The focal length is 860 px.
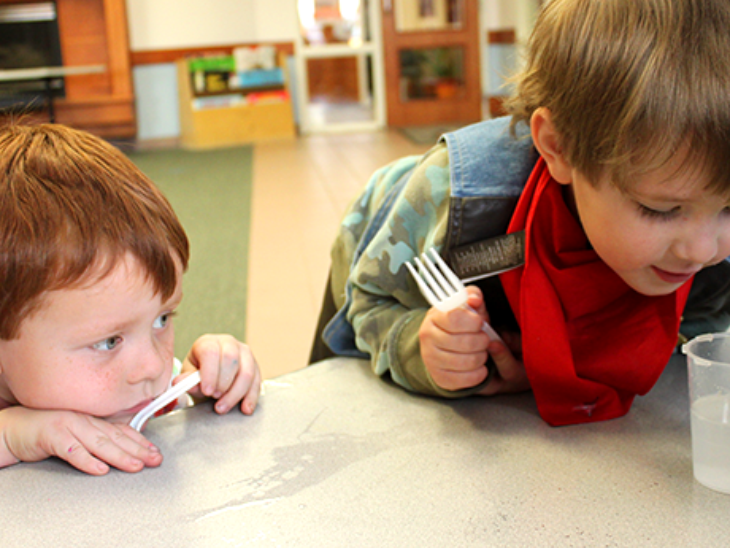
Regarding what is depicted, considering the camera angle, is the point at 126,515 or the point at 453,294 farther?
the point at 453,294

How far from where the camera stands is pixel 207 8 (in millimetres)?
6722

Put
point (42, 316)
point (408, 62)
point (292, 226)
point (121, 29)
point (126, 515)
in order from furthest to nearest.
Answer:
point (408, 62) > point (121, 29) > point (292, 226) > point (42, 316) > point (126, 515)

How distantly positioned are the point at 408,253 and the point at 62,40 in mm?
6243

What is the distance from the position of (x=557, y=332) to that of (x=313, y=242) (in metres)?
2.39

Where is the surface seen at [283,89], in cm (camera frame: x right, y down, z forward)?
(-64, -144, 674)

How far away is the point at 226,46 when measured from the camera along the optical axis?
270 inches

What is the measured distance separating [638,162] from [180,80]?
21.3 ft

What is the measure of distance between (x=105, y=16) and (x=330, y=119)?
2047 millimetres

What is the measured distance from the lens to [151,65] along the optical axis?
266 inches

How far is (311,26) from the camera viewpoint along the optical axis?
23.5 ft

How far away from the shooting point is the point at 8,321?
727mm

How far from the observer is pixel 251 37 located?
693 cm

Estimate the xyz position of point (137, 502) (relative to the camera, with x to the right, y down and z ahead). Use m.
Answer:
(-0.16, 0.16, 0.62)

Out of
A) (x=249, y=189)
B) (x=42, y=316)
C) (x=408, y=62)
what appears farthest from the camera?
(x=408, y=62)

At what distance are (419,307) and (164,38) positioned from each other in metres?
6.27

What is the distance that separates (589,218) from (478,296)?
114 millimetres

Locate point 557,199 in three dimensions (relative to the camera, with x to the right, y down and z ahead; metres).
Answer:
(0.17, -0.07, 0.78)

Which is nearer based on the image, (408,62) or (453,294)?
(453,294)

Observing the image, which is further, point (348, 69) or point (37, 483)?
point (348, 69)

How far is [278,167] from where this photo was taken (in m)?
5.16

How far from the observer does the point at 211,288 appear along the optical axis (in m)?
2.53

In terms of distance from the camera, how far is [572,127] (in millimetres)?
693
